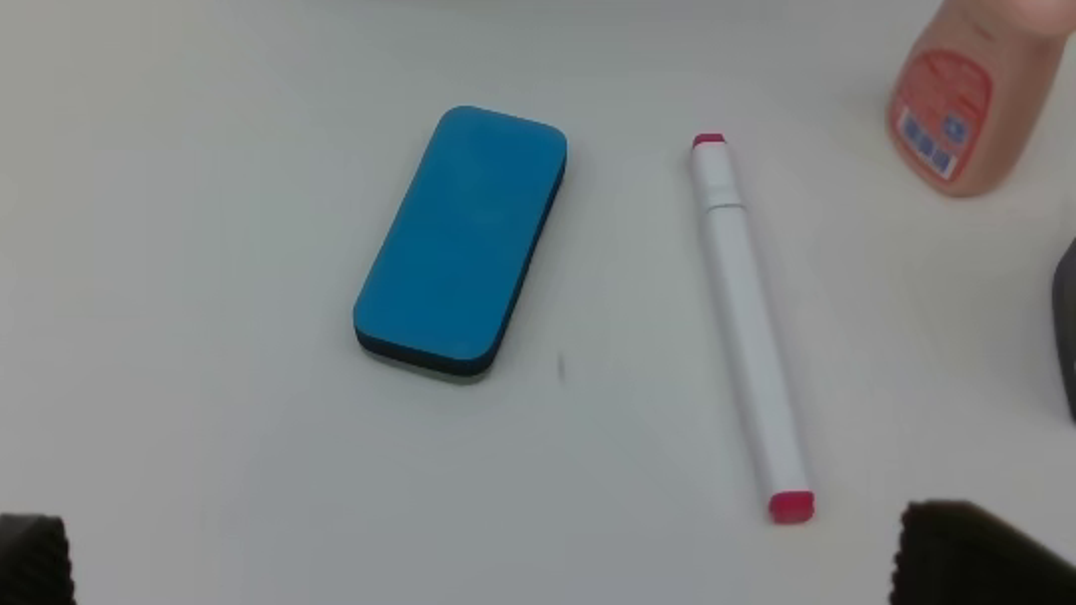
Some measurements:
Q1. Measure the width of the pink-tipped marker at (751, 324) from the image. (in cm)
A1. 1.6

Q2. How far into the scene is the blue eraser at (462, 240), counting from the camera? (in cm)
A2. 41.5

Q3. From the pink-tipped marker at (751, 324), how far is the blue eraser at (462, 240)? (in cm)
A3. 10.1

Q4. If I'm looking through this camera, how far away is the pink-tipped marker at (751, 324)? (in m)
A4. 0.404

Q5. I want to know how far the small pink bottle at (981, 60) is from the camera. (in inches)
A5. 15.4

